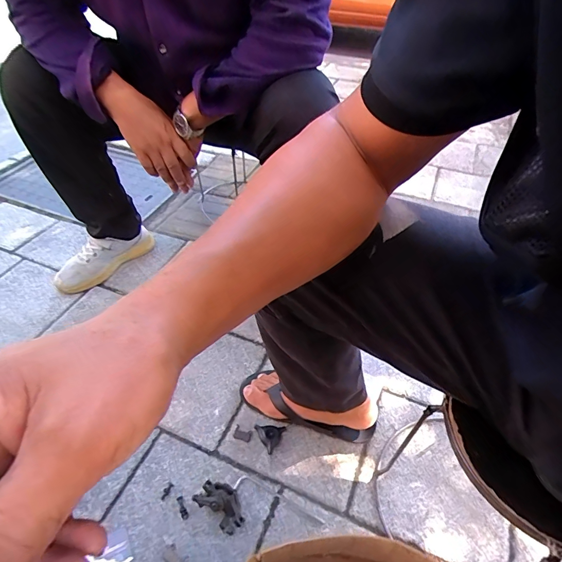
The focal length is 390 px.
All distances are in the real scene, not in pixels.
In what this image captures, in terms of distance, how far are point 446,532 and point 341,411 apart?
0.823 feet

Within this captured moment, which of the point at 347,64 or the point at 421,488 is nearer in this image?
the point at 421,488

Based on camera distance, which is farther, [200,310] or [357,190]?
[357,190]

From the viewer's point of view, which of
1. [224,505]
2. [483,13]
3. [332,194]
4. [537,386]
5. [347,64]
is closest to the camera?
[483,13]

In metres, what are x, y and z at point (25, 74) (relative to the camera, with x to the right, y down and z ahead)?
(-0.417, -0.337, 0.633)

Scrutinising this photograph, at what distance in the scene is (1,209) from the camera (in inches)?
45.81

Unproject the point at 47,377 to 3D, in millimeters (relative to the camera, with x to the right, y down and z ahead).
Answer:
(-93, 38, 154)

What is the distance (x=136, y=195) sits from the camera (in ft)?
4.23

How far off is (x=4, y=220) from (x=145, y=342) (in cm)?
123.8

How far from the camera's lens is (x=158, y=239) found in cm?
112.0

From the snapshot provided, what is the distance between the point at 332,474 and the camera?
0.68m

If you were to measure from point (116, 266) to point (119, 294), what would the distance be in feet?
0.27

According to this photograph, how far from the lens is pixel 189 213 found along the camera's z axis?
1.22m

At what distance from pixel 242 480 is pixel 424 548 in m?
0.31

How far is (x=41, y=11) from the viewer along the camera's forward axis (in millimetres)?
614

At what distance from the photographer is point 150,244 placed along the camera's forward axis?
107.3 centimetres

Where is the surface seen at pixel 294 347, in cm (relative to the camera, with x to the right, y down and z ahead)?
(1.6, 7.8, 45.9)

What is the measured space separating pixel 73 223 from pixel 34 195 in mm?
225

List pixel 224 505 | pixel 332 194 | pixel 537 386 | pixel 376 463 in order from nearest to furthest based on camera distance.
1. pixel 332 194
2. pixel 537 386
3. pixel 224 505
4. pixel 376 463

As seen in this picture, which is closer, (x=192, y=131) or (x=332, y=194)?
(x=332, y=194)

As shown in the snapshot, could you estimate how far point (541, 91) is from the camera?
200mm

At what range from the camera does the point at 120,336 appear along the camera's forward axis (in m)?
0.17

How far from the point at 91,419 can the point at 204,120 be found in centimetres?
61.3
